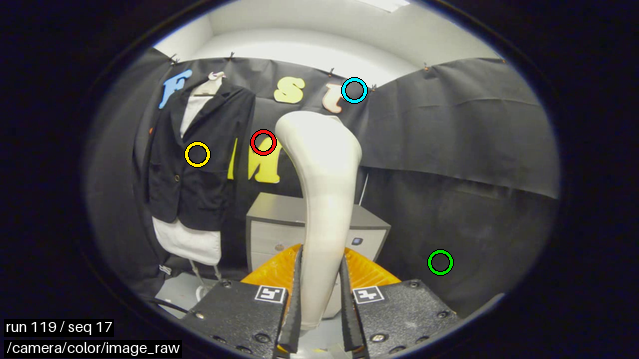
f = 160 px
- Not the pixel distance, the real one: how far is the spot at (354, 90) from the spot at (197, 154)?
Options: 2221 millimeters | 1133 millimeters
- 1133 millimeters
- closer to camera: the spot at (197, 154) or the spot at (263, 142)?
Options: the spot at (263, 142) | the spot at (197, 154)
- the spot at (197, 154)
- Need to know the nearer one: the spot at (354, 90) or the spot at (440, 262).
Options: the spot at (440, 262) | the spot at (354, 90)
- the spot at (440, 262)
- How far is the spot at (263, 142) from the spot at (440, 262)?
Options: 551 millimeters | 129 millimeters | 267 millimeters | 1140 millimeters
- 1140 millimeters
